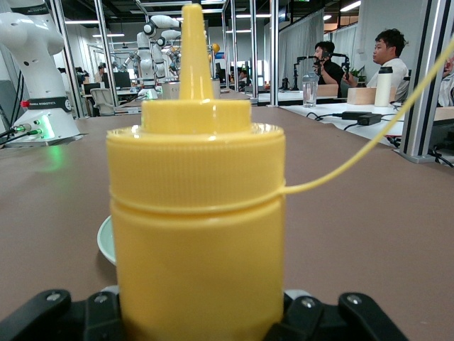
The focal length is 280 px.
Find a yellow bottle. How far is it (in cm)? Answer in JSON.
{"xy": [197, 204], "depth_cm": 7.0}
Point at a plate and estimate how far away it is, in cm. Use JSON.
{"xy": [106, 245], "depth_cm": 29.4}
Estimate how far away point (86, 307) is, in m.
0.104
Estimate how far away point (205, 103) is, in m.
0.073
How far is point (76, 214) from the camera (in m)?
0.409
